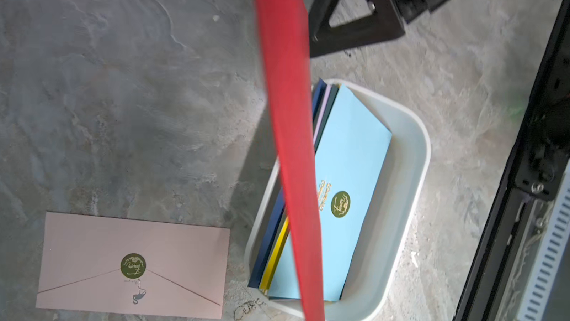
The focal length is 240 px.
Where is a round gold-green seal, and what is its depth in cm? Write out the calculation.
Pixel: (342, 198)
Opposite edges: (340, 191), (340, 217)
Size in the image = 217 − 191 = 26 px
Physical size ≈ 2.9 cm
Depth = focal length × physical size ÷ size in the image = 240 × 2.9 ÷ 26 = 26.8 cm
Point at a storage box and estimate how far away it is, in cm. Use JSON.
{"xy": [406, 163], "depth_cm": 31.0}
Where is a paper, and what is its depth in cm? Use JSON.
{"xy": [117, 265], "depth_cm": 30.2}
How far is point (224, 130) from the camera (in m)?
0.319
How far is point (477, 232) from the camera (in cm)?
34.8
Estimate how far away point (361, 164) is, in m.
0.290
